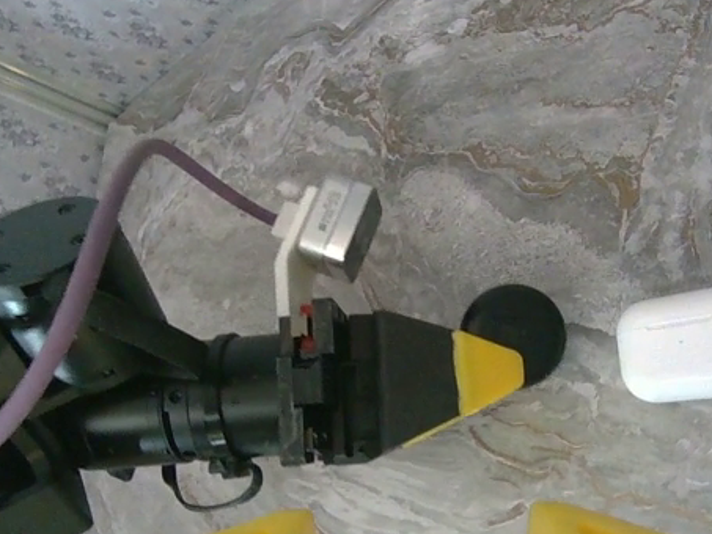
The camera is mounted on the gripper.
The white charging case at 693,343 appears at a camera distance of 9.1 inches.
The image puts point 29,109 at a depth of 33.8 inches.
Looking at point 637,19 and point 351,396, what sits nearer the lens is point 351,396.
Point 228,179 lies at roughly 23.7 inches from the camera.
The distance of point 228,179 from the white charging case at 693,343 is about 18.2 inches.
